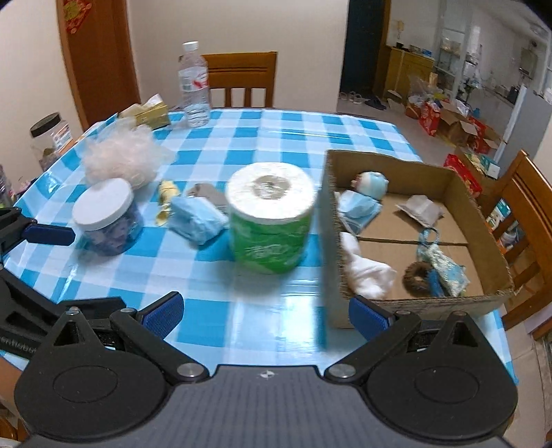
Length of the straight line joining the patterned pouch at [445, 265] and the white-lidded jar at [105, 221]? No need to be exact. ~44 centimeters.
Length of the straight line joining the grey pouch at [421, 209] and the pink fluffy ball at [121, 159]? No need to be exact. ~46 centimeters.
Length of the straight line joining the cardboard box at [397, 162] and the green-wrapped toilet roll at [271, 221]? No need to be exact. ~26 centimeters.
Length of the straight line joining the folded blue mask at [197, 217] and the small plush at [373, 181]? No need to be exact. ~26 centimeters.
